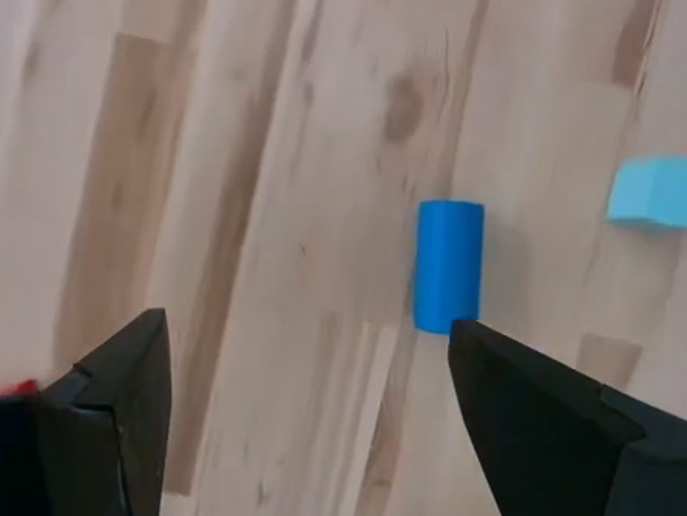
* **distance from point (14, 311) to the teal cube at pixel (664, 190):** 33.1 centimeters
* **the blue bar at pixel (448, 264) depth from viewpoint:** 23.8 centimeters
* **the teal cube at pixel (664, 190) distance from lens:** 24.5 centimeters
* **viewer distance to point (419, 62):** 26.0 centimeters
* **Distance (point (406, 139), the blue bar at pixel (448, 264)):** 7.1 centimeters
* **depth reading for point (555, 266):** 27.1 centimeters
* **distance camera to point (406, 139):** 26.2 centimeters
